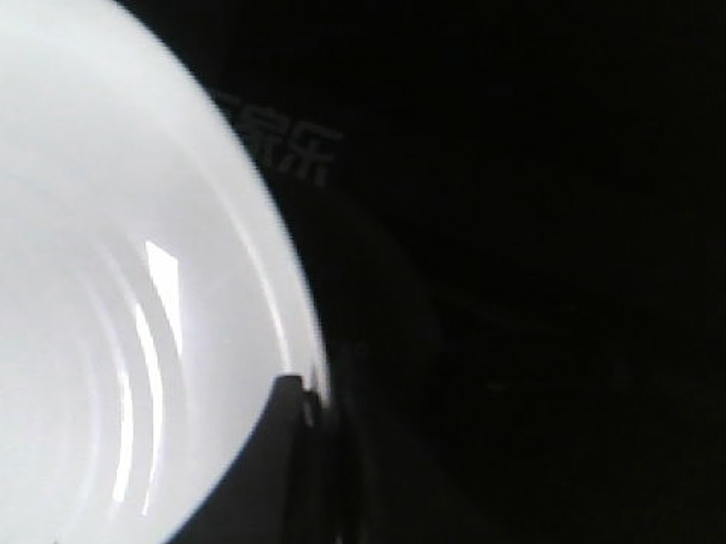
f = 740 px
Q: Between the spot at (241, 479) and the spot at (40, 137), how far is it in cm? Reply in plain English.
A: The spot at (40, 137) and the spot at (241, 479) sit about 9.2cm from each other.
Q: Between the spot at (523, 464) and the spot at (117, 262), how far is it in cm? Reply in plain English.
A: The spot at (117, 262) and the spot at (523, 464) sit about 9.9cm from each other.
Q: Between the spot at (20, 341) and the spot at (147, 173), how far is it in cm? Reply in plain English.
A: The spot at (147, 173) and the spot at (20, 341) sit about 4.2cm from each other.
